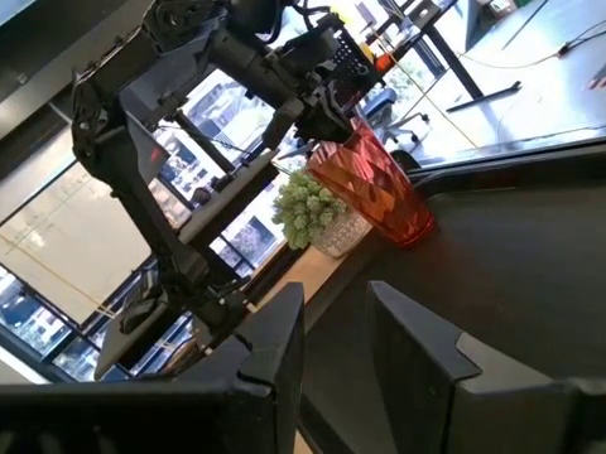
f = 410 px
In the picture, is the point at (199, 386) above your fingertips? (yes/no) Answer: No
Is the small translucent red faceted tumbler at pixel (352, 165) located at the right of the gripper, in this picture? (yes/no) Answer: Yes
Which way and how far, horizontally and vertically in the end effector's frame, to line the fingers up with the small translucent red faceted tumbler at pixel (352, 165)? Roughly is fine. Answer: Right 5 centimetres / down 4 centimetres
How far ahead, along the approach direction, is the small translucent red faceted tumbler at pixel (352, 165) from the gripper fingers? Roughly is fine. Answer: 37 centimetres
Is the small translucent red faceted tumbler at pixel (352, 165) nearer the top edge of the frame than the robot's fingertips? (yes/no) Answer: Yes
